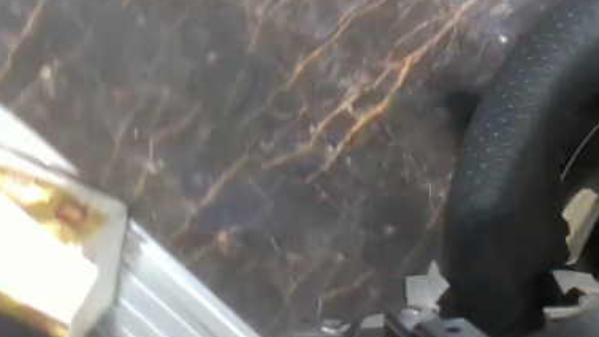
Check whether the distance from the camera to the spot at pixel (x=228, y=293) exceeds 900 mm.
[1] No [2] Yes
1
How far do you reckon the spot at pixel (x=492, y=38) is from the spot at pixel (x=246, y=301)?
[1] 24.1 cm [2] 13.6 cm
1
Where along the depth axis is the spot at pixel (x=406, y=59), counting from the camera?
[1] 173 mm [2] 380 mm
2
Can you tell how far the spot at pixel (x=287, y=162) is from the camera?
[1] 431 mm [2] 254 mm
1
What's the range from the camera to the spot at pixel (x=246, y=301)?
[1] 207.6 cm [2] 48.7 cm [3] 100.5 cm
2
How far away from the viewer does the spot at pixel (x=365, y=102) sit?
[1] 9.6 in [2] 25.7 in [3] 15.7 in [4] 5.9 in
3
